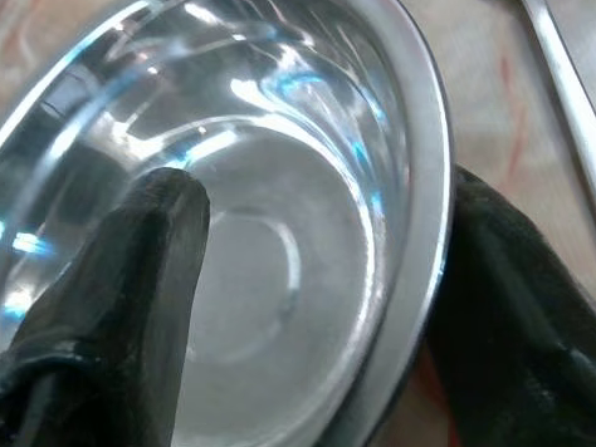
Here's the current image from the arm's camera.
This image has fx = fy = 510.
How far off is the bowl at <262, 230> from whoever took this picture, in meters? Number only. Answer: 0.143
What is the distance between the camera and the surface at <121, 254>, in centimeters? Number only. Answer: 6.4
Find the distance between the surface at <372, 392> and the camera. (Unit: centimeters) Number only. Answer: 6.4
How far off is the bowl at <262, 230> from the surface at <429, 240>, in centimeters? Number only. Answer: 7.9
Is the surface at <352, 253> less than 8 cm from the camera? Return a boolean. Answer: False
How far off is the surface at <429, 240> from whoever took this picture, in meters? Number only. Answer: 0.069
